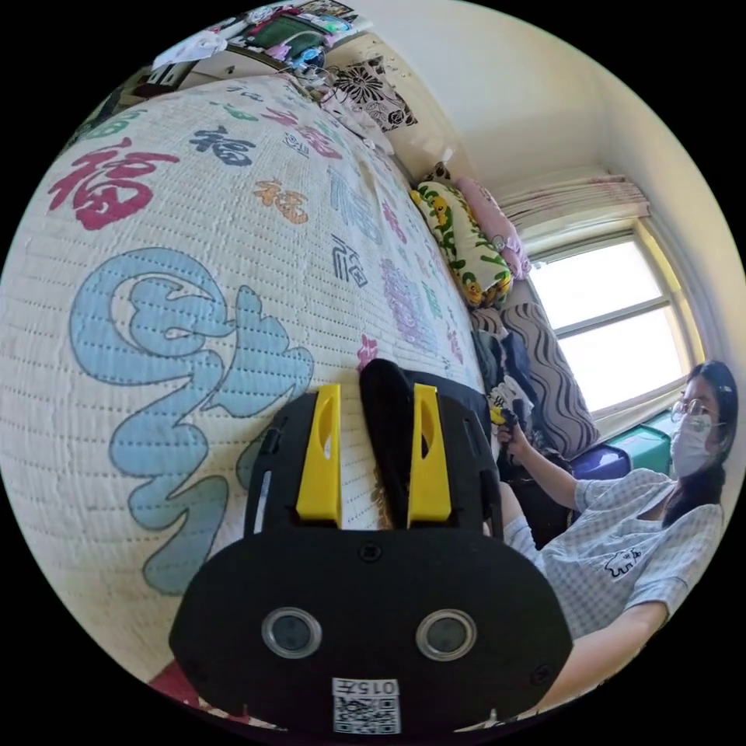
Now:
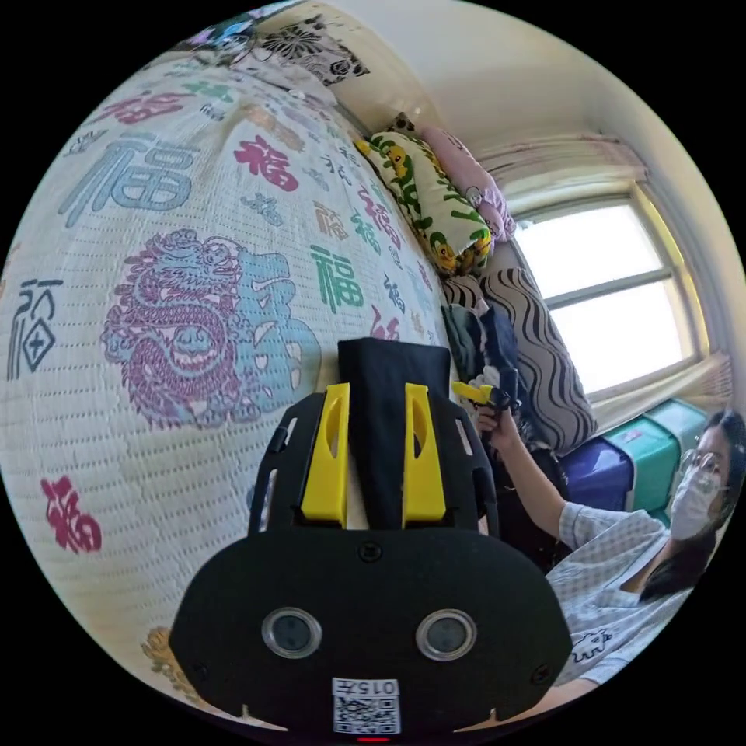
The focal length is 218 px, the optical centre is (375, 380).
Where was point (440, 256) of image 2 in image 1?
[469, 292]
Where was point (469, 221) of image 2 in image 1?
[494, 264]
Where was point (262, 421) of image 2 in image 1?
[426, 355]
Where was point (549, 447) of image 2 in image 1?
[557, 451]
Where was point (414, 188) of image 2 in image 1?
[452, 234]
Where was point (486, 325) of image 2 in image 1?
[505, 347]
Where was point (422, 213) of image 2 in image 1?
[457, 255]
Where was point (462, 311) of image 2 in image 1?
[487, 335]
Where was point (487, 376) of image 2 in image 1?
[507, 383]
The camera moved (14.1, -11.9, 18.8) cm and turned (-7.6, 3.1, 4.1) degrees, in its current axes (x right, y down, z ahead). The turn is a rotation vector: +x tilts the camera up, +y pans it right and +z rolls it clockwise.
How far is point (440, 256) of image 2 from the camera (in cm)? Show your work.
Match in image 1: (469, 292)
Lens distortion: too large to triangulate
Depth ≈ 89.3 cm
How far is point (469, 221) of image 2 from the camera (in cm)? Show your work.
Match in image 1: (494, 264)
Lens distortion: too large to triangulate
Depth ≈ 71.6 cm
